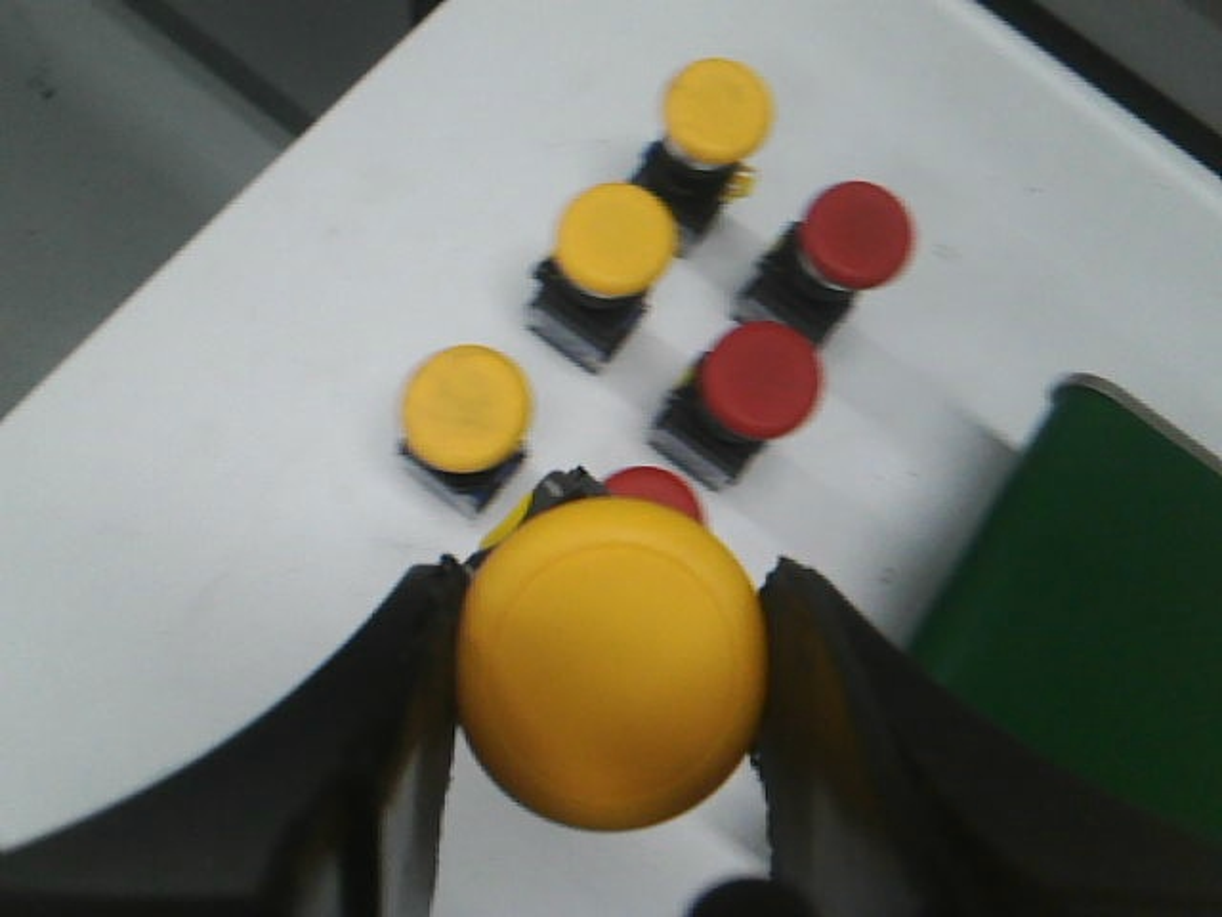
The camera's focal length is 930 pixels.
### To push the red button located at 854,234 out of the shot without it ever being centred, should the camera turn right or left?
left

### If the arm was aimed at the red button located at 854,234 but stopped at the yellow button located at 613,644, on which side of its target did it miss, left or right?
left

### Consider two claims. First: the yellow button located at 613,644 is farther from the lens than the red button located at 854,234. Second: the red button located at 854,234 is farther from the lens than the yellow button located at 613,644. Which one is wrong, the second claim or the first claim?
the first claim

